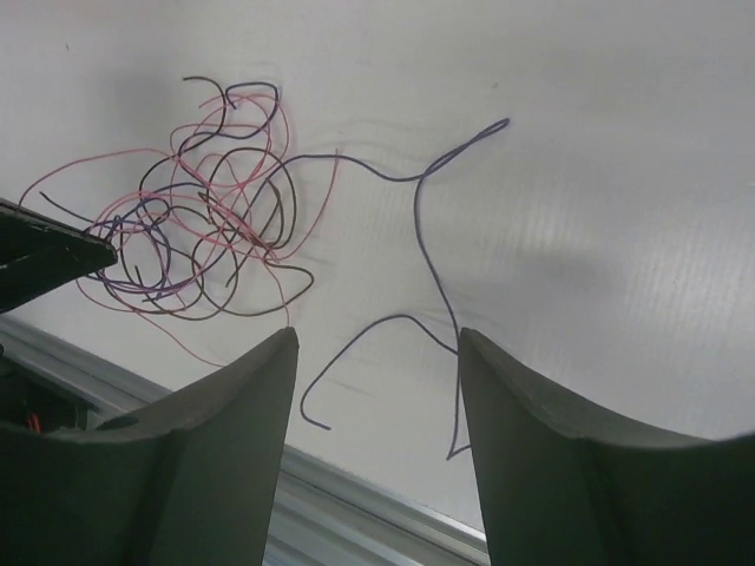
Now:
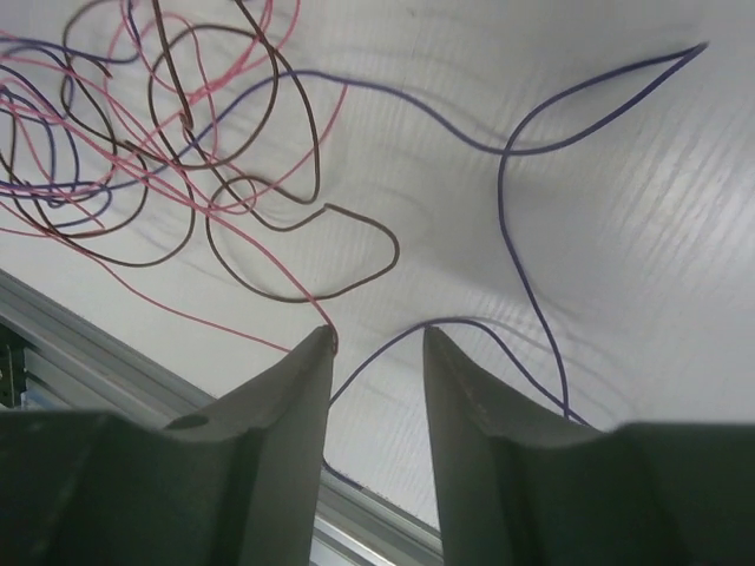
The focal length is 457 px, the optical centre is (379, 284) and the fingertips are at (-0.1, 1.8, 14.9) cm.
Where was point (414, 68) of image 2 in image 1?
[360, 149]
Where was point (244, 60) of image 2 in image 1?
[261, 166]
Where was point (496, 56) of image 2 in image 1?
[404, 137]
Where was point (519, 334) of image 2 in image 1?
[435, 318]
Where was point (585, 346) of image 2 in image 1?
[478, 318]
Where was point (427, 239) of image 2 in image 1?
[372, 258]
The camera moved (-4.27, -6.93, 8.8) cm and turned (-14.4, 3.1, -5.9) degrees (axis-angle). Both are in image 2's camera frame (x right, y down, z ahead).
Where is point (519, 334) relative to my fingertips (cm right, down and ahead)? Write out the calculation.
Same point in image 1: (435, 318)
Lens distortion: small
With the camera's turn undone = (435, 318) rotated by (14.4, -3.1, 5.9) degrees = (413, 207)
Disparity in y = 207 − 334 = -127 px
Pixels from centre = 207 − 284 = -77 px
Depth = (focal length × move down − pixels from centre × move ahead) / disparity = (457 × (-6.93) − (-77) × 8.8) / (-127) = (-3167.01 − (-677.6)) / (-127) = -2489.41 / (-127) = 19.6 cm
Right of the camera = (x − centre x) × depth / focal length = (519 − 379) × 19.6 / 457 = 6.0 cm
Down from the camera = (y − centre y) × depth / focal length = (334 − 284) × 19.6 / 457 = 2.1 cm
From the fingertips = (right, down, depth) − fingertips = (6.0, 2.1, 19.6) − (-0.1, 1.8, 14.9) = (6.1, 0.3, 4.7) cm
Between the fingers? no
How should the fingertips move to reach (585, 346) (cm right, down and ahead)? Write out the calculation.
Same point in image 1: (478, 318)
Lens distortion: small
With the camera's turn undone = (478, 318) rotated by (14.4, -3.1, 5.9) degrees = (455, 211)
Disparity in y = 211 − 346 = -135 px
Pixels from centre = 211 − 284 = -73 px
Depth = (focal length × move down − pixels from centre × move ahead) / disparity = (457 × (-6.93) − (-73) × 8.8) / (-135) = (-3167.01 − (-642.4)) / (-135) = -2524.61 / (-135) = 18.7 cm
Right of the camera = (x − centre x) × depth / focal length = (585 − 379) × 18.7 / 457 = 8.4 cm
Down from the camera = (y − centre y) × depth / focal length = (346 − 284) × 18.7 / 457 = 2.5 cm
From the fingertips = (right, down, depth) − fingertips = (8.4, 2.5, 18.7) − (-0.1, 1.8, 14.9) = (8.5, 0.7, 3.8) cm
Between the fingers? no
